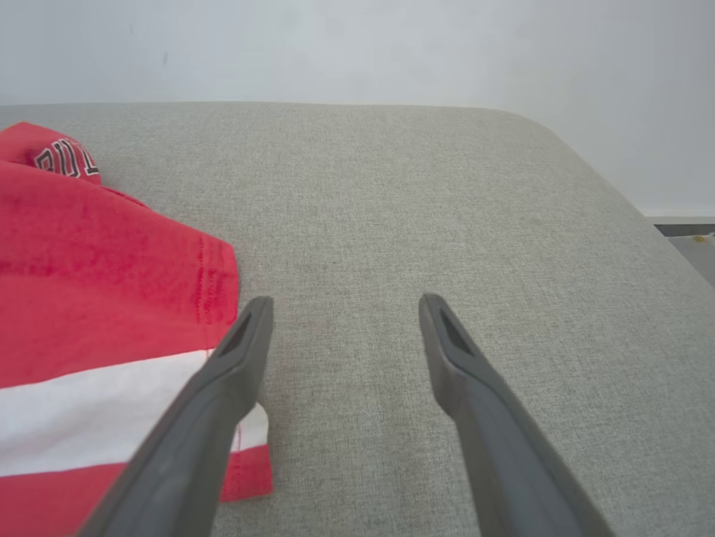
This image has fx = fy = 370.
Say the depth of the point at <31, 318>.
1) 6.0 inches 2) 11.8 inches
1)
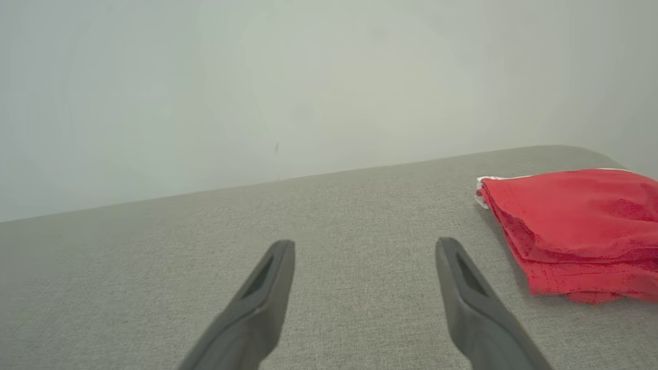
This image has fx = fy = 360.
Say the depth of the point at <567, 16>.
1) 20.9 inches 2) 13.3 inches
1)
